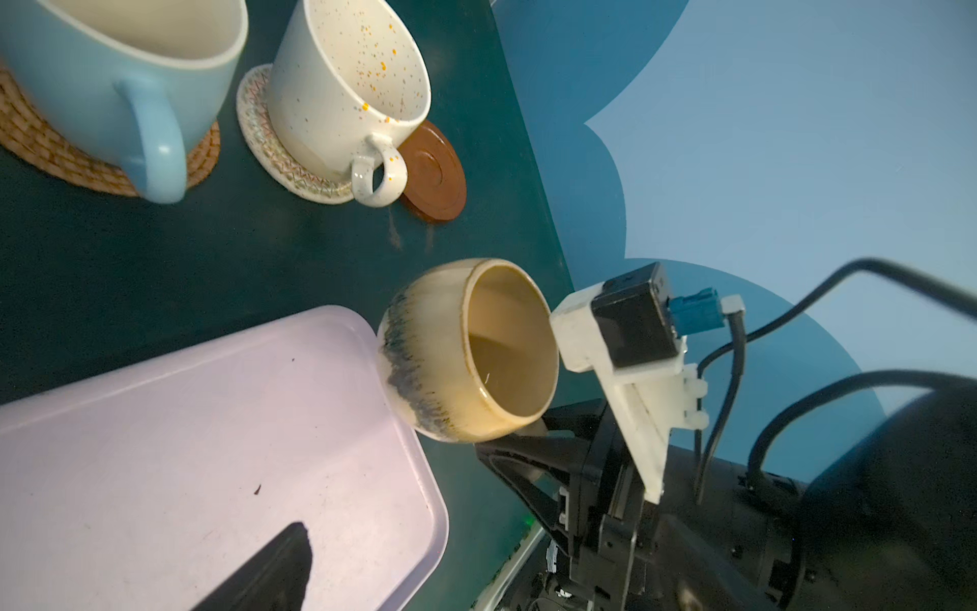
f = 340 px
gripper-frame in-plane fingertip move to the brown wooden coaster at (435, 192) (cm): left by 4 / up by 5
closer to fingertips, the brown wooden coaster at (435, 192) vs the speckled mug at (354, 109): speckled mug
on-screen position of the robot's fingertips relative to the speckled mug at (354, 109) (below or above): below
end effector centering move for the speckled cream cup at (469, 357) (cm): left by 0 / up by 1
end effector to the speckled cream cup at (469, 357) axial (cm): 7
